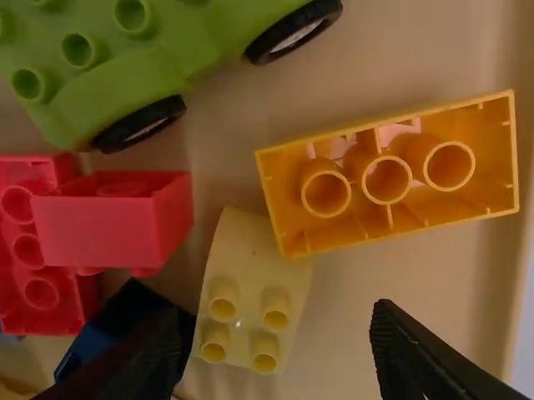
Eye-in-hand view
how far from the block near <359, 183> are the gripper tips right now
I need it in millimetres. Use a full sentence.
The Euclidean distance from the gripper fingertips to the block near <359, 183> is 46 mm.
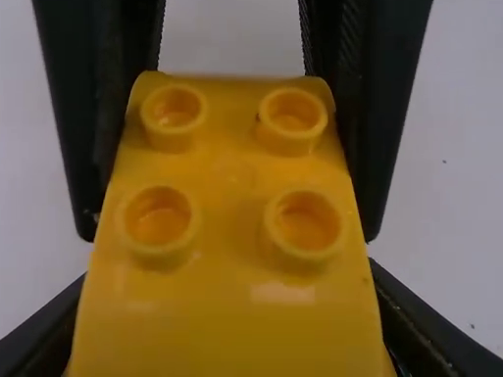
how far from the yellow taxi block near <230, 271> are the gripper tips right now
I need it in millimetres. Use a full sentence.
The Euclidean distance from the gripper fingertips to the yellow taxi block near <230, 271> is 52 mm.
